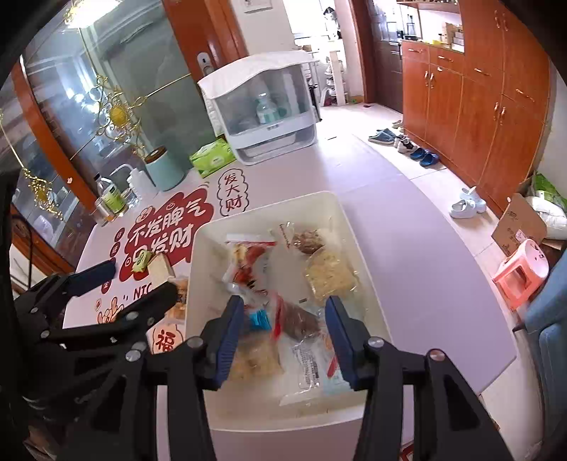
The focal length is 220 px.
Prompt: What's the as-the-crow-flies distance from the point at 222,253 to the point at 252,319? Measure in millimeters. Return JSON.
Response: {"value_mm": 142}

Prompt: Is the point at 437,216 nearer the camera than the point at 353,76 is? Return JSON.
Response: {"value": true}

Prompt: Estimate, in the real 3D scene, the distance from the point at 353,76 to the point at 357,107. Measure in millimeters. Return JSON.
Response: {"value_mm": 508}

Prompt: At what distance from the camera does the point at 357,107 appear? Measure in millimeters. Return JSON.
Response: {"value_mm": 2364}

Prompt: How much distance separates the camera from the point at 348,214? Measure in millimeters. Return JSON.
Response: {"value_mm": 390}

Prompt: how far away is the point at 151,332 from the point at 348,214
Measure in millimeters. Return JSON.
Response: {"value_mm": 437}

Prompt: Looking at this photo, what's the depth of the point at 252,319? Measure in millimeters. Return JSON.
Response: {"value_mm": 293}

